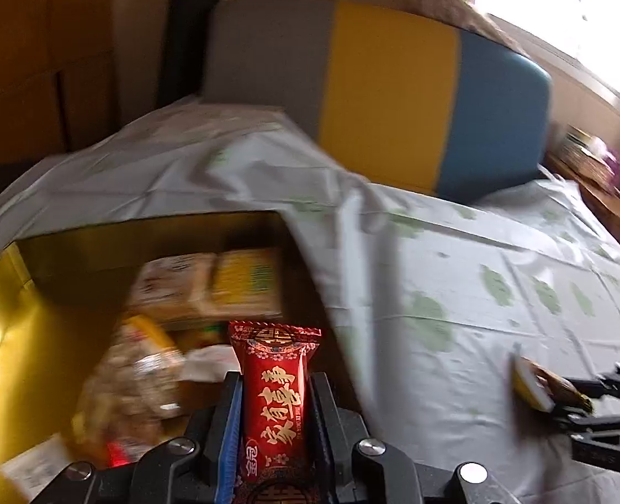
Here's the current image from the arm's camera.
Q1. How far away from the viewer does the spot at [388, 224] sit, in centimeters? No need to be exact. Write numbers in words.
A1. Forty-one centimetres.

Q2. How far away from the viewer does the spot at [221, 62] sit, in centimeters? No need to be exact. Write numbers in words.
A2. Ninety centimetres.

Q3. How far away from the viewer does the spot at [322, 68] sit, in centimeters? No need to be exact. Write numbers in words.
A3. Eighty-nine centimetres.

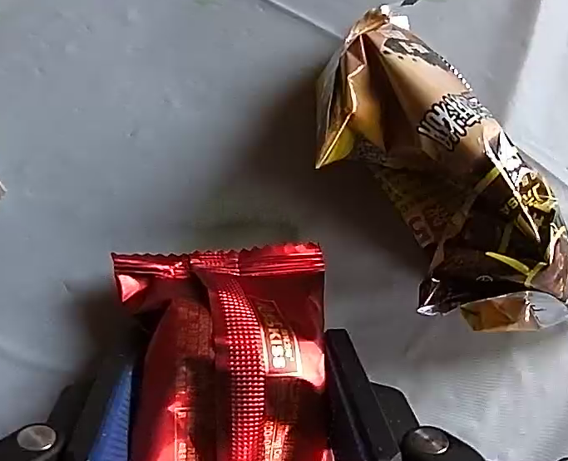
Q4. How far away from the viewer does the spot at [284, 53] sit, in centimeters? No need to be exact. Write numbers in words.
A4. Fifteen centimetres.

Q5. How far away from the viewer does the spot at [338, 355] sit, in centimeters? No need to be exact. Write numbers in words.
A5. Eleven centimetres.

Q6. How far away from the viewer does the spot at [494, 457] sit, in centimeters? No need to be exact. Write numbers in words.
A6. Thirteen centimetres.

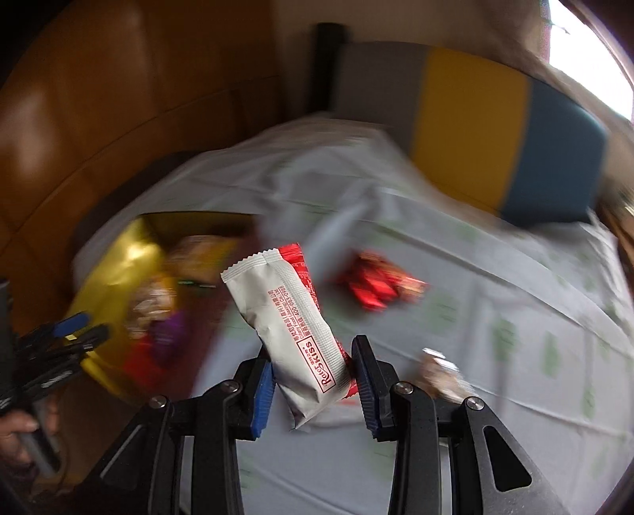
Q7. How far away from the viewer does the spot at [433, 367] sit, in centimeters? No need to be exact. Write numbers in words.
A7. Twenty centimetres.

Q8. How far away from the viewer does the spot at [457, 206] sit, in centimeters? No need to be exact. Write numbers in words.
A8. Sixty-eight centimetres.

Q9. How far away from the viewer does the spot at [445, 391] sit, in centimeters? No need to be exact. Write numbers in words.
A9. Seventeen centimetres.

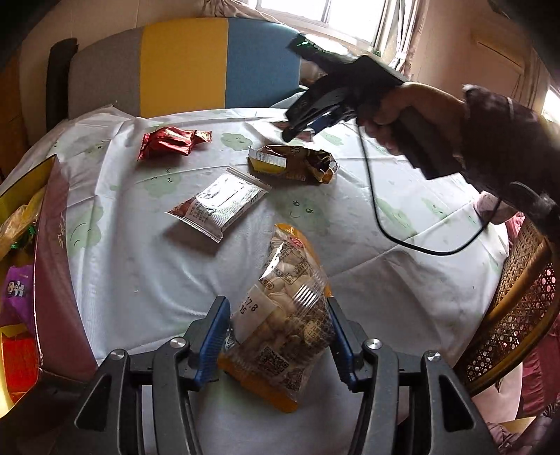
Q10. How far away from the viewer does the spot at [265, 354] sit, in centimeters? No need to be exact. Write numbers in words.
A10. Nine centimetres.

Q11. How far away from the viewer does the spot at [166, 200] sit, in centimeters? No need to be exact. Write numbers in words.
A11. Eighteen centimetres.

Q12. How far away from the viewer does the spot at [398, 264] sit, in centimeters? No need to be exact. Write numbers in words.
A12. Seventeen centimetres.

